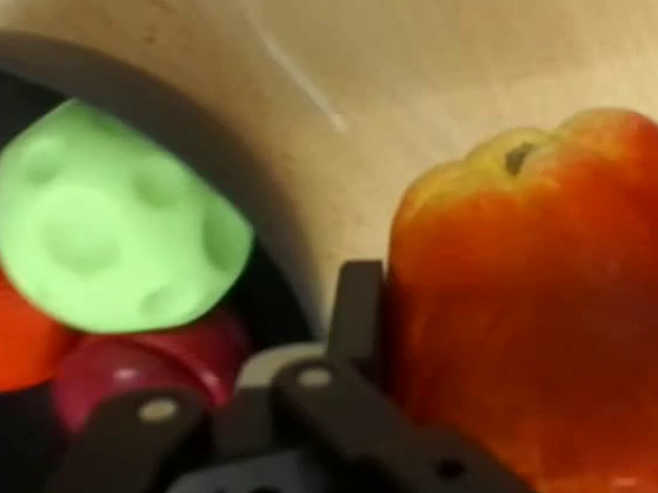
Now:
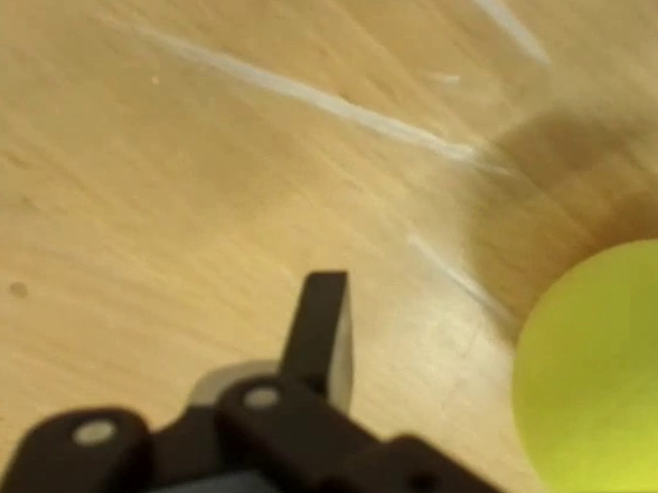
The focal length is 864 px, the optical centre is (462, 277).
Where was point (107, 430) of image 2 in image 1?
on the gripper
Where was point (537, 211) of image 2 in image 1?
out of view
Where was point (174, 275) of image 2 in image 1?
hidden
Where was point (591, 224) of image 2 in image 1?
out of view
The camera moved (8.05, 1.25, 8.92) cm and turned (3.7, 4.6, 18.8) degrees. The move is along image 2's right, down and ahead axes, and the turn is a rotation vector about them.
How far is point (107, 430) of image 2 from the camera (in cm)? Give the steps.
Same point in image 1: it moves with the camera, so can't triangulate
Estimated depth ~ 10.4 cm
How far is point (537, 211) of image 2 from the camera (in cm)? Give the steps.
Same point in image 1: out of view, so can't triangulate
Estimated depth ~ 18.0 cm
